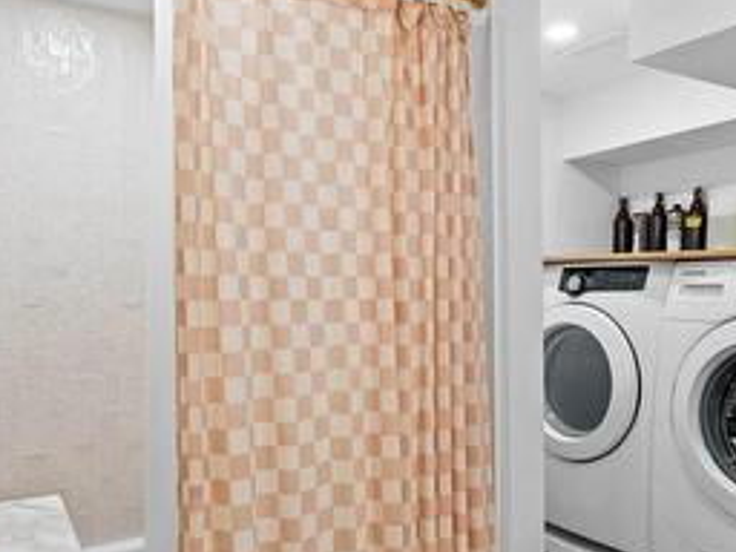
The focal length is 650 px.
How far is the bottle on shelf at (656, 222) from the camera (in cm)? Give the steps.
Endpoints: (658, 192), (656, 251)
Physical size ≈ 25.9 cm
Apparent size = √((658 − 656)² + (251 − 192)²) = 59 px
Depth = focal length × physical size ÷ apparent size = 650 × 25.9 ÷ 59 = 285.3 cm
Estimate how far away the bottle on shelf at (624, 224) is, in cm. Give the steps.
Endpoints: (623, 196), (623, 253)
Physical size ≈ 26.4 cm
Apparent size = 253 − 196 = 57 px
Depth = focal length × physical size ÷ apparent size = 650 × 26.4 ÷ 57 = 301.1 cm
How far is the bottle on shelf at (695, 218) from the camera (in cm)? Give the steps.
Endpoints: (694, 187), (694, 250)
Physical size ≈ 25.8 cm
Apparent size = 250 − 187 = 63 px
Depth = focal length × physical size ÷ apparent size = 650 × 25.8 ÷ 63 = 266.2 cm
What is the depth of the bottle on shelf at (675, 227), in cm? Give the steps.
Endpoints: (677, 203), (673, 251)
Physical size ≈ 20.6 cm
Apparent size = √((677 − 673)² + (251 − 203)²) = 48 px
Depth = focal length × physical size ÷ apparent size = 650 × 20.6 ÷ 48 = 279.0 cm
